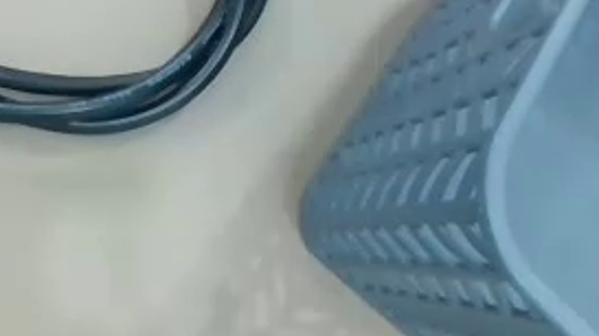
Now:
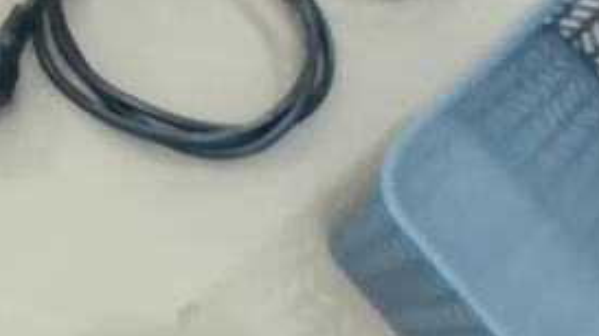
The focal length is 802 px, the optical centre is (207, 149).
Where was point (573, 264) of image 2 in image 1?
out of view
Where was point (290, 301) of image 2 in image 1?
[260, 331]
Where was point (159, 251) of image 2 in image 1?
[48, 296]
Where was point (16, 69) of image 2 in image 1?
out of view
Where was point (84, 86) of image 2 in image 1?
out of view
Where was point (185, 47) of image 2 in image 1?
out of view
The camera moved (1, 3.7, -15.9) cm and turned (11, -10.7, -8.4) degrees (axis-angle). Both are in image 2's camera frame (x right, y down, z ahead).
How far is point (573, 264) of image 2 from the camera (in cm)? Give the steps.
Same point in image 1: out of view, so can't triangulate
Depth by eye ≈ 41.7 cm
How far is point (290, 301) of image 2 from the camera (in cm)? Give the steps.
Same point in image 1: (260, 331)
Lens distortion: small
With the camera's turn undone = (260, 331) rotated by (-11, 10.7, 8.4) degrees = (381, 528)
Disparity in y = 528 - 301 = 227 px
Pixels from centre = 528 - 149 = 379 px
Depth = (focal length × move down - pixels from centre × move ahead) / disparity = (802 × 3.7 - 379 × (-15.9)) / 227 = (2967.4 - (-6026.1)) / 227 = 8993.5 / 227 = 39.6 cm
